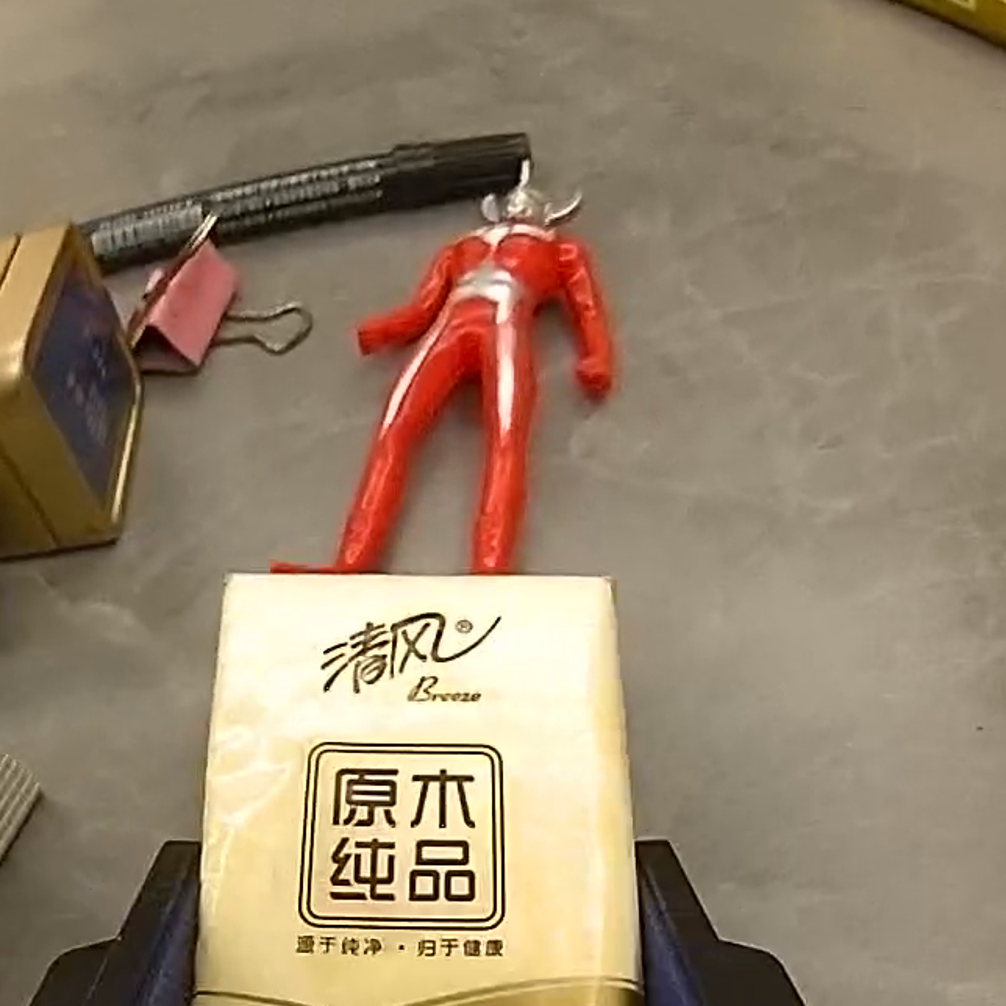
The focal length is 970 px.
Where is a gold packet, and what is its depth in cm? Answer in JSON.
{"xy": [416, 950], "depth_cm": 10.0}
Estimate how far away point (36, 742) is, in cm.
15.6
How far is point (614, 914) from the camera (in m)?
0.10
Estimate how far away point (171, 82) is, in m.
0.29
